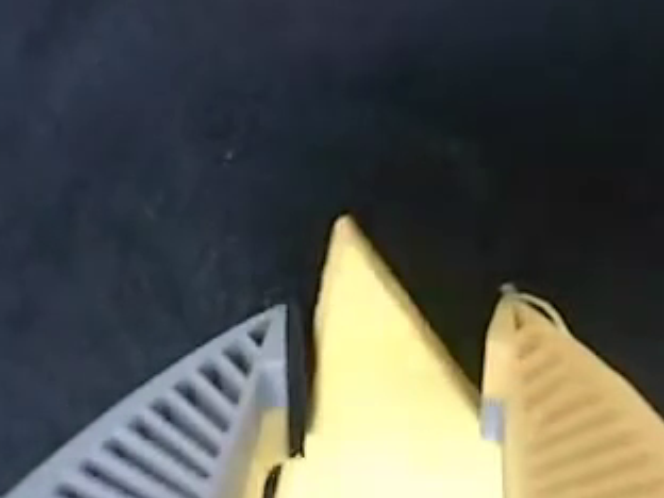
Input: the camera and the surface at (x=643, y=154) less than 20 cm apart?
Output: yes
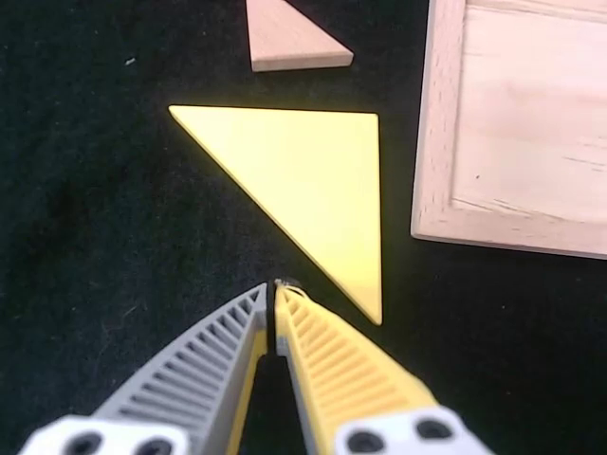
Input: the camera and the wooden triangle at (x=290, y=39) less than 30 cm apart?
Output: yes
